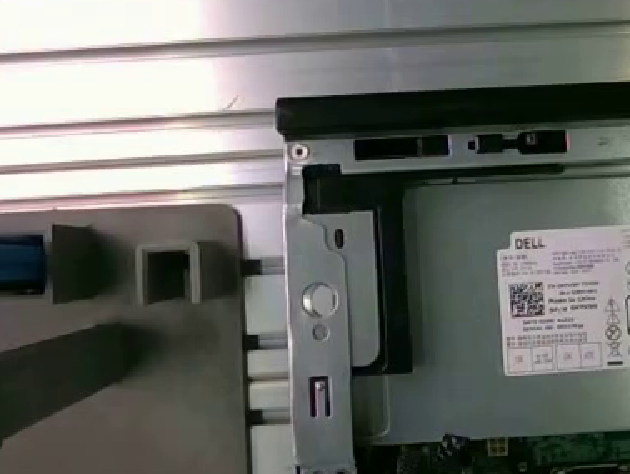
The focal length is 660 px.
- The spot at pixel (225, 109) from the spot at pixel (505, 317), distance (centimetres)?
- Approx. 22.0 cm
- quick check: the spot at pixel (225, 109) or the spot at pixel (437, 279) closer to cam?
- The spot at pixel (437, 279)
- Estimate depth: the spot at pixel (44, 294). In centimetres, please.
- Approx. 32.7 cm
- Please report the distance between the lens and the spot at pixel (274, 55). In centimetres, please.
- Approx. 35.9 cm
